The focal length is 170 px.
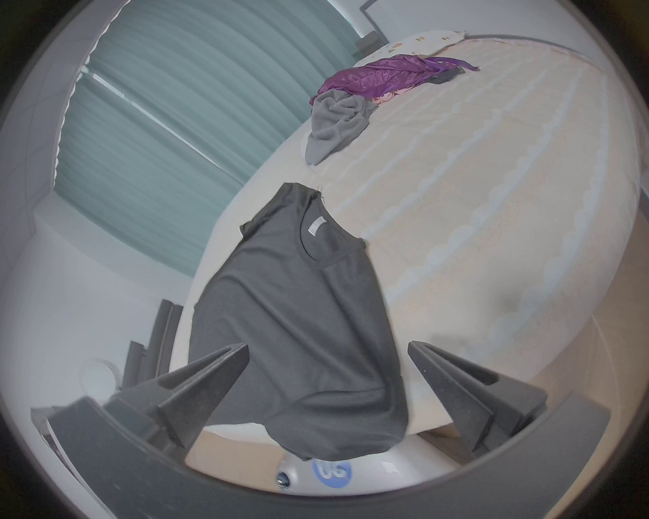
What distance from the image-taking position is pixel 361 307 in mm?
155

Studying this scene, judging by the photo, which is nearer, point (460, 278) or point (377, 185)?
point (460, 278)

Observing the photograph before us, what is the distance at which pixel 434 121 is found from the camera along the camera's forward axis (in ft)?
0.67

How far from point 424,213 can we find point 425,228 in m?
0.02

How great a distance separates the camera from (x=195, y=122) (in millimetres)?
1009

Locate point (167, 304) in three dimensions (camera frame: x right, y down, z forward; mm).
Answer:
(-1976, 567, 1694)

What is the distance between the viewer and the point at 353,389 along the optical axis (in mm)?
121

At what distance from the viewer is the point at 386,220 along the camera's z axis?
7.46 inches

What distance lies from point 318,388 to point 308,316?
0.08 m

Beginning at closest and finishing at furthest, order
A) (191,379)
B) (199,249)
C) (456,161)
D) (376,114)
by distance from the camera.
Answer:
(191,379)
(456,161)
(376,114)
(199,249)

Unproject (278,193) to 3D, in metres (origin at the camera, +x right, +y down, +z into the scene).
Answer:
(-0.121, -0.171, 0.431)

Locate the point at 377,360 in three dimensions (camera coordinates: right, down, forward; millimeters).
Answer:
(42, 80, 123)

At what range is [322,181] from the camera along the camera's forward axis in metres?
0.34

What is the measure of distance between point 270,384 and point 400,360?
0.511 feet

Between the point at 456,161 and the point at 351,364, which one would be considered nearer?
the point at 351,364

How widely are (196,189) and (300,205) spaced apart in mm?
1750

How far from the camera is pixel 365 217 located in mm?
211

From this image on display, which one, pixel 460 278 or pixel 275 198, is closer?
pixel 460 278

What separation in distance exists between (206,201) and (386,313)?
2.00 metres

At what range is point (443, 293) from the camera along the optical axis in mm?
118

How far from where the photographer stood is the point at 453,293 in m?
0.11

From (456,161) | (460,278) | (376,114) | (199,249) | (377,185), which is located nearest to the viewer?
(460,278)

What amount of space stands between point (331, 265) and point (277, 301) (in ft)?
0.34
